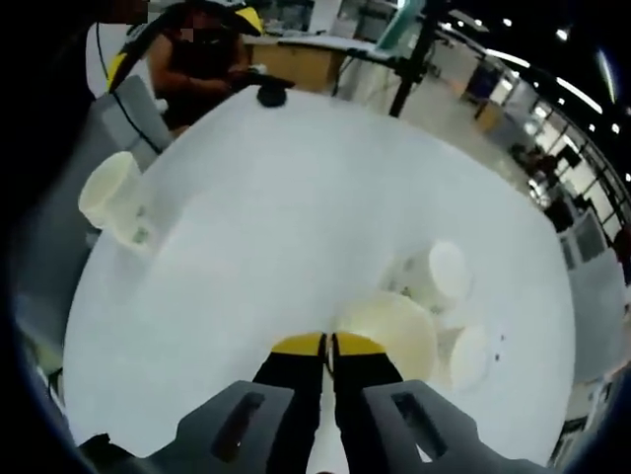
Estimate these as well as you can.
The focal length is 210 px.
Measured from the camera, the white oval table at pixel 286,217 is 0.23 m away.
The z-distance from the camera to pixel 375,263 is 0.23 m.
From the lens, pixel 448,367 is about 0.10 m away.
